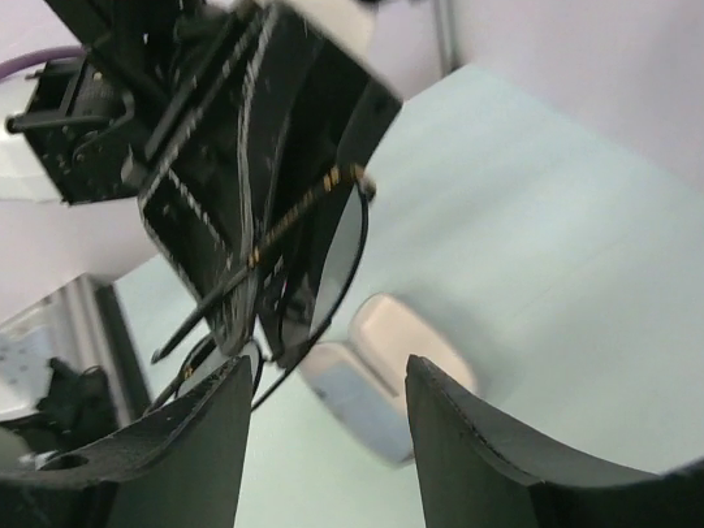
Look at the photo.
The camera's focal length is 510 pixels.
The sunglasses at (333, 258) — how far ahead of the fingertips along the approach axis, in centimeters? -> Estimated 5.1cm.
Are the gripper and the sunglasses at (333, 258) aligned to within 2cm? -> Yes
